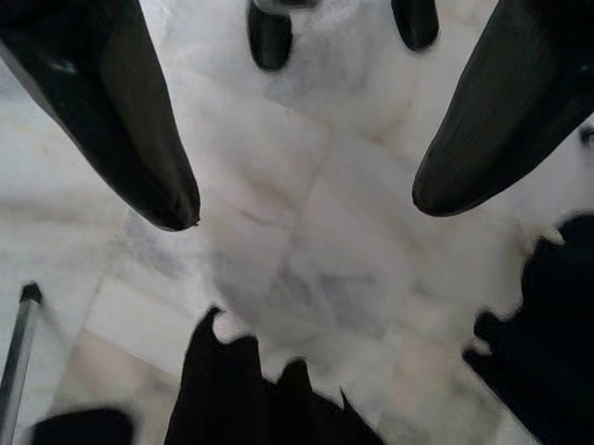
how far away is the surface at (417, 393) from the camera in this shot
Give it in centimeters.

82.6 centimeters.

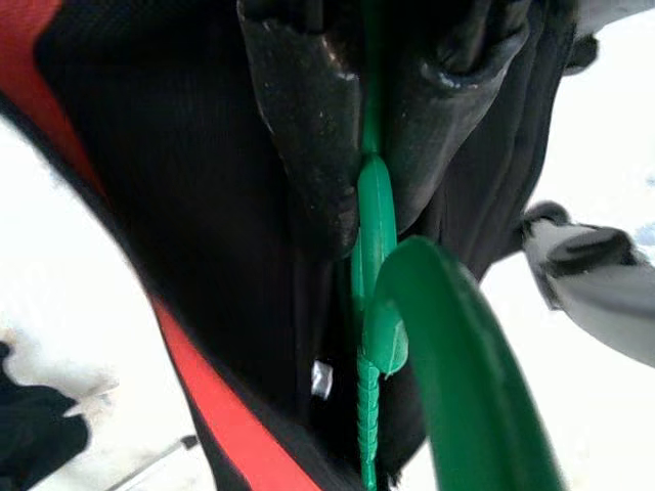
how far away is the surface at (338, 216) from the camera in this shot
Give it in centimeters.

7.1 centimeters.

